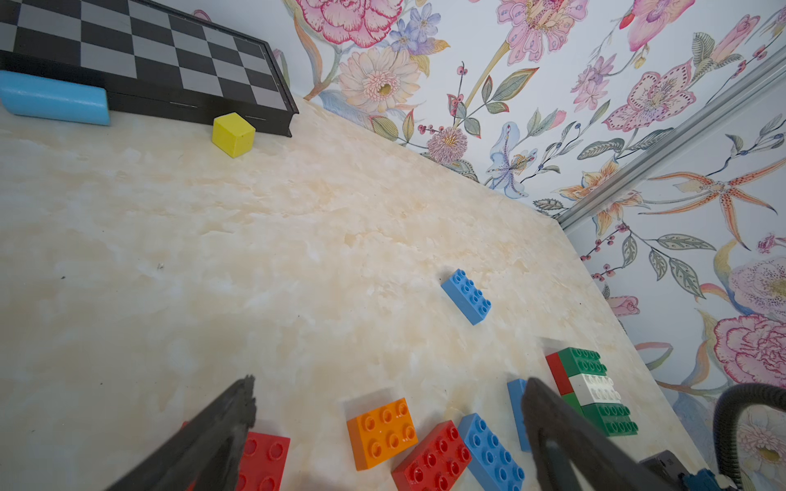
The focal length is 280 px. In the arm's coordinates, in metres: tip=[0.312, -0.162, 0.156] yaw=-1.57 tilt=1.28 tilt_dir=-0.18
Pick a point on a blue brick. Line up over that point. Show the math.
Blue brick: pixel (495, 469)
Going straight down, the gripper lands at: (289, 451)
Offset right in the image ≈ 0.178 m
Offset up in the image ≈ 0.000 m
Image right, in the arm's axes = (cos(yaw), sin(yaw)) = (cos(-1.57), sin(-1.57)) = (0.001, -1.000)
Image up, in the arm's axes = (-sin(yaw), cos(yaw)) = (1.000, 0.001)
Move = offset right × image right + offset up × image up = 0.178 × (0.001, -1.000) + 0.000 × (1.000, 0.001) = (0.000, -0.178) m
Goal = tip + move = (0.312, -0.162) + (0.000, -0.178) = (0.312, -0.340) m
Distance to move = √(0.000² + (-0.178)²) = 0.178 m
Lined up to begin with (within 0.02 m)? 0.178 ≥ 0.02, so no
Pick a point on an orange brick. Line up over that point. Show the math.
Orange brick: pixel (383, 435)
Going straight down, the gripper lands at: (289, 451)
Offset right in the image ≈ 0.067 m
Offset up in the image ≈ 0.014 m
Image right, in the arm's axes = (cos(yaw), sin(yaw)) = (cos(-1.57), sin(-1.57)) = (0.001, -1.000)
Image up, in the arm's axes = (-sin(yaw), cos(yaw)) = (1.000, 0.001)
Move = offset right × image right + offset up × image up = 0.067 × (0.001, -1.000) + 0.014 × (1.000, 0.001) = (0.014, -0.067) m
Goal = tip + move = (0.312, -0.162) + (0.014, -0.067) = (0.326, -0.229) m
Distance to move = √(0.014² + (-0.067)²) = 0.068 m
Lined up to begin with (within 0.02 m)? 0.068 ≥ 0.02, so no
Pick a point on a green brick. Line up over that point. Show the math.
Green brick: pixel (579, 360)
Going straight down, the gripper lands at: (289, 451)
Offset right in the image ≈ 0.345 m
Offset up in the image ≈ 0.111 m
Image right, in the arm's axes = (cos(yaw), sin(yaw)) = (cos(-1.57), sin(-1.57)) = (0.001, -1.000)
Image up, in the arm's axes = (-sin(yaw), cos(yaw)) = (1.000, 0.001)
Move = offset right × image right + offset up × image up = 0.345 × (0.001, -1.000) + 0.111 × (1.000, 0.001) = (0.111, -0.345) m
Goal = tip + move = (0.312, -0.162) + (0.111, -0.345) = (0.423, -0.507) m
Distance to move = √(0.111² + (-0.345)²) = 0.362 m
Lined up to begin with (within 0.02 m)? 0.362 ≥ 0.02, so no
